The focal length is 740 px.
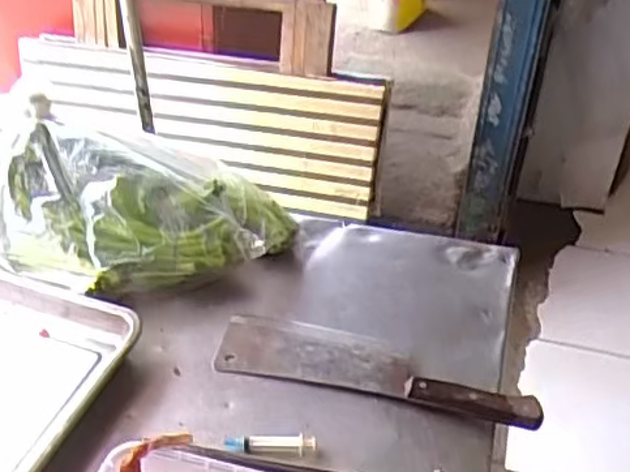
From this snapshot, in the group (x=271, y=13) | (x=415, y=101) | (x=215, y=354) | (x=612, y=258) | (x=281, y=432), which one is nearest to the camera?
(x=281, y=432)

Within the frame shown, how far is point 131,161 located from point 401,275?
38.0 cm

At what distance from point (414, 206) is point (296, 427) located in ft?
4.668

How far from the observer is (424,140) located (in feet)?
7.387

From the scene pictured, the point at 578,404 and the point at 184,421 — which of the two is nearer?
the point at 184,421

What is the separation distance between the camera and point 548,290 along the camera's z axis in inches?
74.03

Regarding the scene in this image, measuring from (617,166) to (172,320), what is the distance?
62.24 inches

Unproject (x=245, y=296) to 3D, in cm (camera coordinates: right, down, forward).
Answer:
(-8.8, 7.8, 94.7)

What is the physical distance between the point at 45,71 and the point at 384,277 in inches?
46.33

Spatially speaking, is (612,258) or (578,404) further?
(612,258)

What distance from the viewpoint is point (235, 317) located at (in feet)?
2.932

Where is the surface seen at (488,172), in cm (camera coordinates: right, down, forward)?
(42.3, -15.4, 182.2)

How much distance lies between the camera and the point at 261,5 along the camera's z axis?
1.554m

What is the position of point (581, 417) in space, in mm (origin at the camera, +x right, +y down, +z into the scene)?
(555, 380, 1564)

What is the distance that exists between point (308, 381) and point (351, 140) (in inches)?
31.12

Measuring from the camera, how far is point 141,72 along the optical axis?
3.334 feet

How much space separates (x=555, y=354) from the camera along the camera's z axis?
1.734 meters

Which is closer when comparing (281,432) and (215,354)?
(281,432)

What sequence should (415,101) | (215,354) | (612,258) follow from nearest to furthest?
(215,354) → (612,258) → (415,101)

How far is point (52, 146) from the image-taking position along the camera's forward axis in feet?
3.108

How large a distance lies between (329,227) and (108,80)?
2.973 ft

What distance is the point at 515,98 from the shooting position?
165.4 cm

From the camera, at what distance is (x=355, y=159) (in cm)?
154.4
